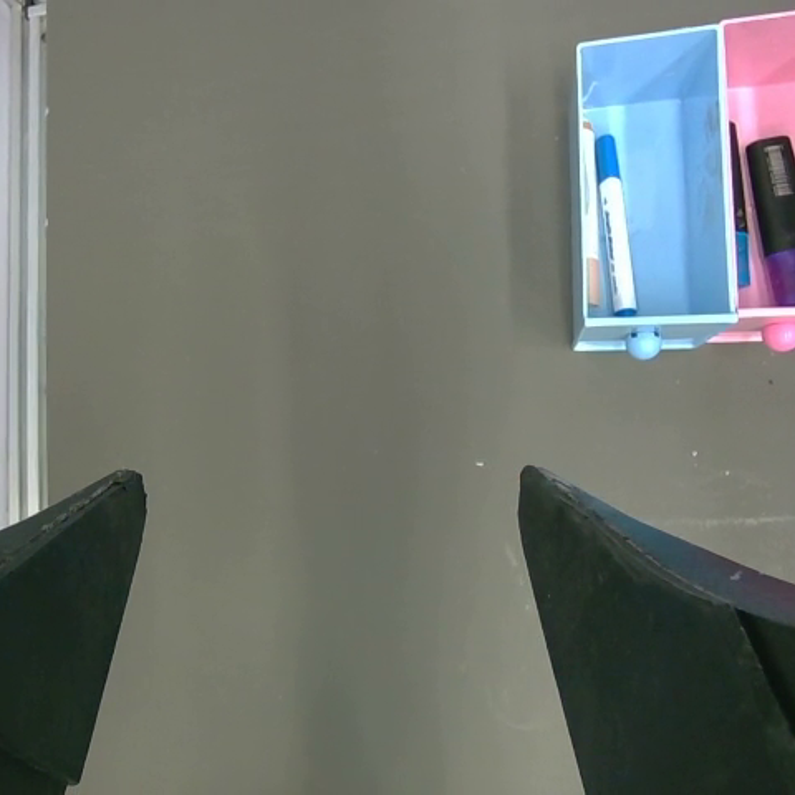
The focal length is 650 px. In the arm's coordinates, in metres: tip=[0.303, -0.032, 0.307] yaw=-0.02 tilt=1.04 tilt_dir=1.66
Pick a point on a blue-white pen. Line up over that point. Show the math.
Blue-white pen: at (621, 277)
Where the gripper would land: (412, 495)
Offset right in the image ≈ 0.134 m
Offset up in the image ≈ 0.134 m
Image right, in the arm's axes = (cos(yaw), sin(yaw)) = (cos(-0.02), sin(-0.02)) = (1.000, -0.020)
Image up, in the arm's axes = (-sin(yaw), cos(yaw)) = (0.020, 1.000)
Move = offset right × image right + offset up × image up = 0.134 × (1.000, -0.020) + 0.134 × (0.020, 1.000) = (0.137, 0.131) m
Goal = tip + move = (0.303, -0.032) + (0.137, 0.131) = (0.440, 0.099) m
Length of the move = √(0.137² + 0.131²) = 0.190 m
Lined up to begin with (within 0.02 m)? 0.190 ≥ 0.02, so no
